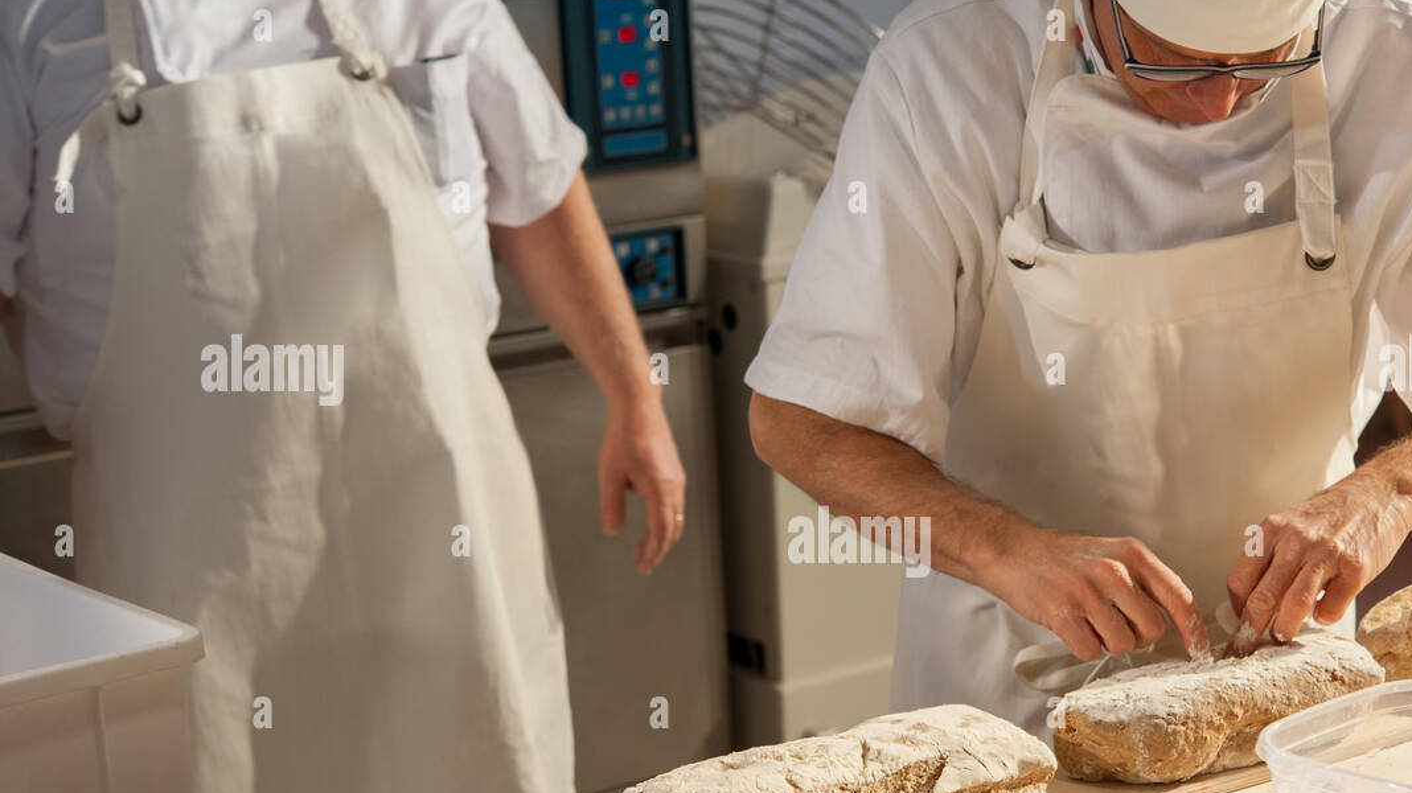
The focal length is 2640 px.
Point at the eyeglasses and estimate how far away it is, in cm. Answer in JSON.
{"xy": [1215, 70], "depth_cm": 183.6}
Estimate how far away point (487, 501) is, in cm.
245.6
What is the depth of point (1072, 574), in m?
1.82
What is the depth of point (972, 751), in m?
1.59
